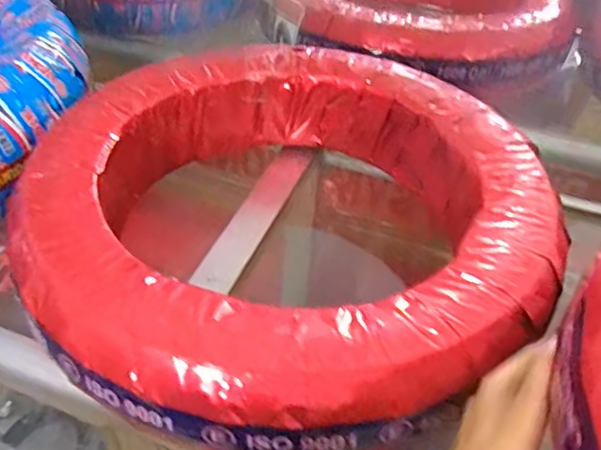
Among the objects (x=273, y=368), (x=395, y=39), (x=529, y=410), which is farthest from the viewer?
(x=395, y=39)

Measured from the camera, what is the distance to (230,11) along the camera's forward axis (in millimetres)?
839

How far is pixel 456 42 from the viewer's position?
0.649 meters

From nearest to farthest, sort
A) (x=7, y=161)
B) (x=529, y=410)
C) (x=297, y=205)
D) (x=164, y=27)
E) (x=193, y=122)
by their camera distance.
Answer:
(x=529, y=410) < (x=7, y=161) < (x=193, y=122) < (x=297, y=205) < (x=164, y=27)

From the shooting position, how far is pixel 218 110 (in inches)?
22.55

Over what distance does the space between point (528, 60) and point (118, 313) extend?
0.574 metres

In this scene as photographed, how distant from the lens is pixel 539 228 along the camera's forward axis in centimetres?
41.1

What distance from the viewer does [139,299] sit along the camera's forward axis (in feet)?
1.108

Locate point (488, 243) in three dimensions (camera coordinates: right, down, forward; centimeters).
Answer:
(12.9, 1.3, 40.0)

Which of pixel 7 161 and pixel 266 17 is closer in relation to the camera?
pixel 7 161

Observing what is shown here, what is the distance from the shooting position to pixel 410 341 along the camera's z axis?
1.087 feet

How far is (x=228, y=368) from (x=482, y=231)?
208 mm

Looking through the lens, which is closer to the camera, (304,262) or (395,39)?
(395,39)

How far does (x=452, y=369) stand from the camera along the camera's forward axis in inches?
12.99

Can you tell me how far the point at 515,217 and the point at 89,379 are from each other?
309mm

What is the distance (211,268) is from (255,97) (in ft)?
0.630

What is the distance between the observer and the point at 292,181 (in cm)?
58.3

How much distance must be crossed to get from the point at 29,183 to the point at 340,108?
1.008 feet

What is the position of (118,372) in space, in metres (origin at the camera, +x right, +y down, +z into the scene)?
(-0.105, 0.085, 0.324)

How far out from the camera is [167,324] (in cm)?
32.8

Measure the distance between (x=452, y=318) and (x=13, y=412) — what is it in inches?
39.61

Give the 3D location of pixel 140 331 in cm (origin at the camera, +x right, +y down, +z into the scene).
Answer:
(-9.3, 6.2, 32.6)

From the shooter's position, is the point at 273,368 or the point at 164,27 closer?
the point at 273,368
